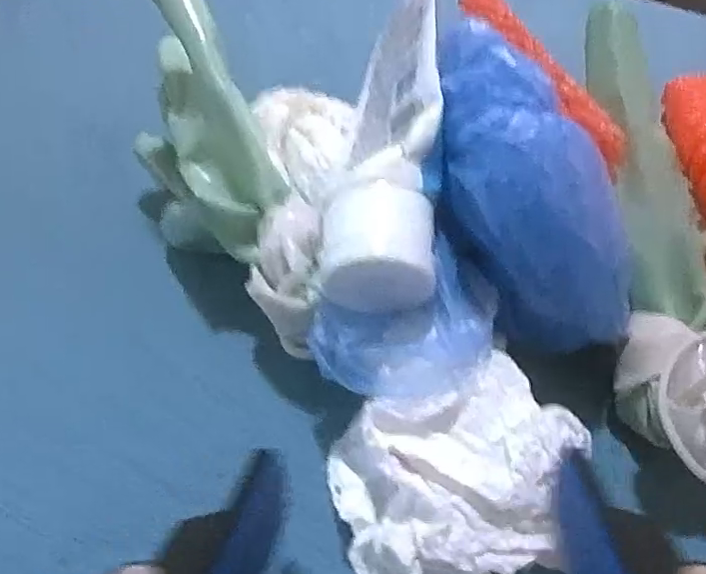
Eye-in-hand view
Report the depth value at the crumpled white tissue at [457, 510]. [inches] A rough figure will do.
around 5 inches
If I'm looking through this camera, how far away is the spot at pixel [37, 442], in inches? A rough figure will do.
around 6 inches
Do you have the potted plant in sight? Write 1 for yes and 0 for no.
0
